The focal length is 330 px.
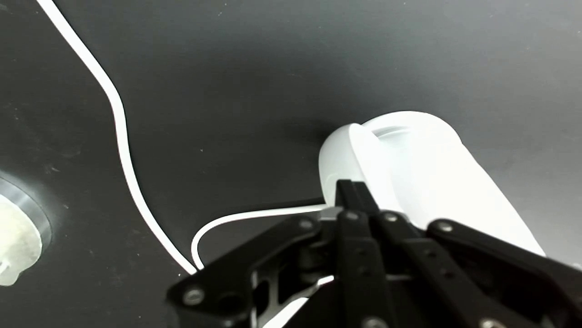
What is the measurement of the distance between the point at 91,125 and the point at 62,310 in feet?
1.05

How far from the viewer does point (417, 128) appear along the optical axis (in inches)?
12.62

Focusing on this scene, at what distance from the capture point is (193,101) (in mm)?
313

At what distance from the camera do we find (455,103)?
0.32 m

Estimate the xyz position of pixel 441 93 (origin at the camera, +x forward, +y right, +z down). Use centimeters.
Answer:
(31.0, 13.8, -6.7)

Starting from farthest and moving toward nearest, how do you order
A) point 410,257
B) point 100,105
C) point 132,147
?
point 132,147 → point 100,105 → point 410,257

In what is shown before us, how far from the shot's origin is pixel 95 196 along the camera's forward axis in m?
0.37

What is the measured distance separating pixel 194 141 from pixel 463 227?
272mm

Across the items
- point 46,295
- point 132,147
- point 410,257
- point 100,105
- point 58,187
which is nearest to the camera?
point 410,257

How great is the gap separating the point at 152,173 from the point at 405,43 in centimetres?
28.0

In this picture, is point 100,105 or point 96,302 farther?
point 96,302

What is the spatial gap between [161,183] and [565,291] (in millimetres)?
347

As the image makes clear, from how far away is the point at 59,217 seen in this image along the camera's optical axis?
0.39m

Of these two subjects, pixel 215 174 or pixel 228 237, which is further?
pixel 228 237

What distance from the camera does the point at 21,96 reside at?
1.015ft

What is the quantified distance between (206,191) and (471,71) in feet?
0.94

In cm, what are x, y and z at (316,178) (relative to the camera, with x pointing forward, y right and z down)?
(35.8, 2.6, 1.3)

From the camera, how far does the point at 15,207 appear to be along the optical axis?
14.03 inches

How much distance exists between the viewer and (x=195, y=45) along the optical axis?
28.6 cm

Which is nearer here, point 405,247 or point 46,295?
point 405,247

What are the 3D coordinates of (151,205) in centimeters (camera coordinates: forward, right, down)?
(37.9, -16.0, 4.5)

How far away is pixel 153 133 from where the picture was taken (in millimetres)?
330

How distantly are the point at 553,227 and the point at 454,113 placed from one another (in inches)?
8.50
